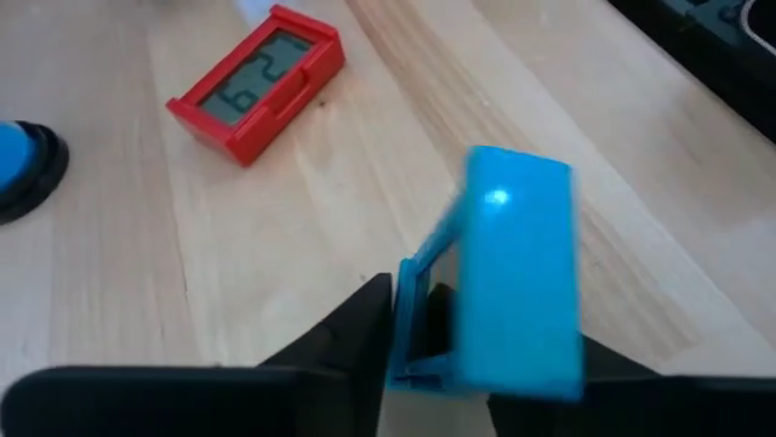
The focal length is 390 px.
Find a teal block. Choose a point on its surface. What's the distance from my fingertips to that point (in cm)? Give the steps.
Where the fingertips would meet: at (428, 291), depth: about 11.0 cm
Teal block: at (515, 279), depth: about 5.7 cm
Ahead = object depth - fingertip depth = 5.7 - 11.0 = -5.3 cm
Right of the fingertips: about 0.8 cm
Down from the fingertips: about -1.1 cm
Straight-line distance = sqrt(ahead^2 + right^2 + down^2) = sqrt((-5.3)^2 + 0.8^2 + (-1.1)^2) = 5.5 cm
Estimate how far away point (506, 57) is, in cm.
15.3
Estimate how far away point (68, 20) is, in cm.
21.4
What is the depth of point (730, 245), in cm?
10.9
